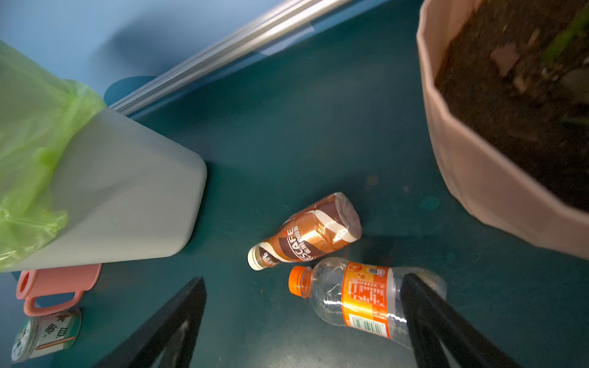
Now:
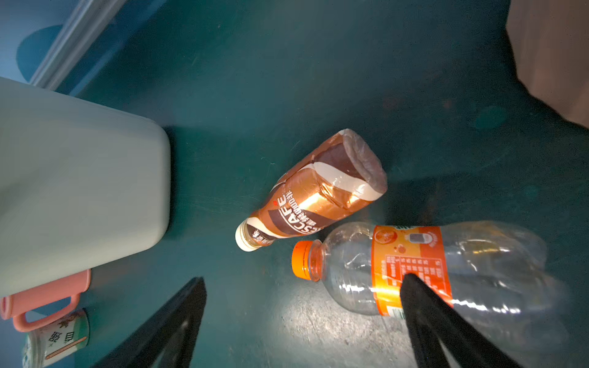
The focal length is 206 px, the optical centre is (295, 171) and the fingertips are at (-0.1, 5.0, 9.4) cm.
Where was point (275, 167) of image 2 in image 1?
[287, 208]
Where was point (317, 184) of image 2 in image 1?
[315, 224]
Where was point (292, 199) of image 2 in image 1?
[297, 232]
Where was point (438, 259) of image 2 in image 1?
[382, 284]
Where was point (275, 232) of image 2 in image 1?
[281, 255]
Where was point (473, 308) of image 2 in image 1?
[397, 319]
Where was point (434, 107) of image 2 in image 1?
[398, 189]
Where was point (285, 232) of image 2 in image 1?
[288, 256]
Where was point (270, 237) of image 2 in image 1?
[276, 260]
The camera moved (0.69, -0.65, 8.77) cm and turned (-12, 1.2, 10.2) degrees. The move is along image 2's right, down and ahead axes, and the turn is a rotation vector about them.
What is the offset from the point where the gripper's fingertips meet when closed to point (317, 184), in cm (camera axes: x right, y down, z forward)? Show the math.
Same point in image 1: (315, 224)
Lens distortion: small
With the camera's turn undone = (315, 224) rotated by (12, -1.2, -10.2) degrees = (315, 176)
Parallax in y = 176 - 184 = -8 px, too small to triangulate
Estimated depth ≈ 14.3 cm
Right of the camera = (x - centre x) · depth / focal length = (317 - 295) · 14.3 / 206 = 1.5 cm
Down from the camera = (y - centre y) · depth / focal length = (184 - 171) · 14.3 / 206 = 0.9 cm
From the fingertips = (right, down, depth) - fingertips = (1.5, 0.9, 14.3) - (-0.1, 5.0, 9.4) = (1.6, -4.1, 4.9) cm
If I closed now, would that point be between the fingertips? no
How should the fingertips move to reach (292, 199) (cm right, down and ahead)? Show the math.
Same point in image 1: (297, 232)
Lens distortion: small, but non-square pixels can throw off triangulation
Estimated depth ≈ 15.6 cm
Right of the camera = (x - centre x) · depth / focal length = (292 - 295) · 15.6 / 206 = -0.2 cm
Down from the camera = (y - centre y) · depth / focal length = (199 - 171) · 15.6 / 206 = 2.1 cm
From the fingertips = (right, down, depth) - fingertips = (-0.2, 2.1, 15.6) - (-0.1, 5.0, 9.4) = (-0.1, -2.9, 6.2) cm
If I closed now, would that point be between the fingertips? no
